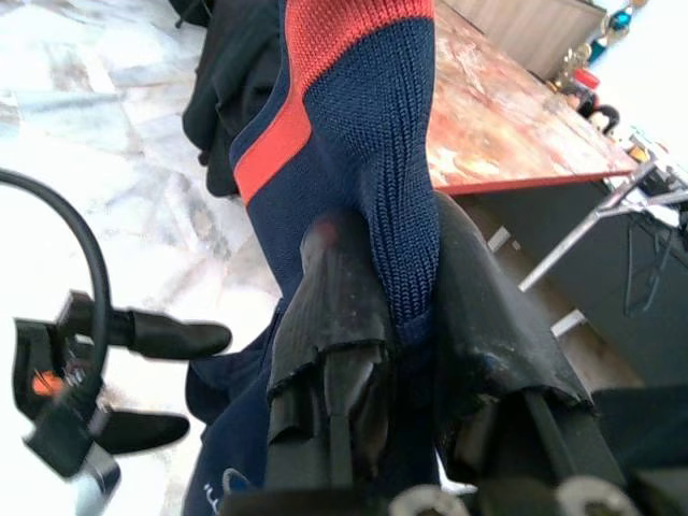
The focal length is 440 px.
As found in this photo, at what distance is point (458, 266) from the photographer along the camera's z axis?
6.2 centimetres

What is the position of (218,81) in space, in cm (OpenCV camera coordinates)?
(-19.5, -27.0, 67.4)

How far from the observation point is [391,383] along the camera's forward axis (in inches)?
2.41

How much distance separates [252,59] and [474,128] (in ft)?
1.23

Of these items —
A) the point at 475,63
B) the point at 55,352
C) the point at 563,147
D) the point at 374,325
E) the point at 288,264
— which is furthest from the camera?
the point at 475,63

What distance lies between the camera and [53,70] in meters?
1.33

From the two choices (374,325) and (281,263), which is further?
(281,263)

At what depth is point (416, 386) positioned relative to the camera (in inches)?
2.48

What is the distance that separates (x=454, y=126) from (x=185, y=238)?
71.7cm

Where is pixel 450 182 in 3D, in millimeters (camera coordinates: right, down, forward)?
(136, -93, 555)

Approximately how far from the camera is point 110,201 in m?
1.07

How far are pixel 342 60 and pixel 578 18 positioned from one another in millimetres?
1656

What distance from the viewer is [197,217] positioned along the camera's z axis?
1.15m

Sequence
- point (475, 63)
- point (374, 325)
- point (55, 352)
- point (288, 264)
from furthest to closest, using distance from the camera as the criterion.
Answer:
1. point (475, 63)
2. point (55, 352)
3. point (288, 264)
4. point (374, 325)

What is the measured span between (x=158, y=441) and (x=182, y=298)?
766mm

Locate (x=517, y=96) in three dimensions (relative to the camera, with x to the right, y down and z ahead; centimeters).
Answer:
(39.5, -36.1, 98.5)

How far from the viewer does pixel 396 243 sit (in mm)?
63

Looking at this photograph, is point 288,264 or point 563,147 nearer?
point 288,264

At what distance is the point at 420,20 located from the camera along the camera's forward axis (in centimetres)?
6.2

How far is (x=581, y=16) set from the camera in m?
1.36

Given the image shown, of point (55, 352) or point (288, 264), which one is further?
point (55, 352)

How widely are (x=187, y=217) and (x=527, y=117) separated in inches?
33.27
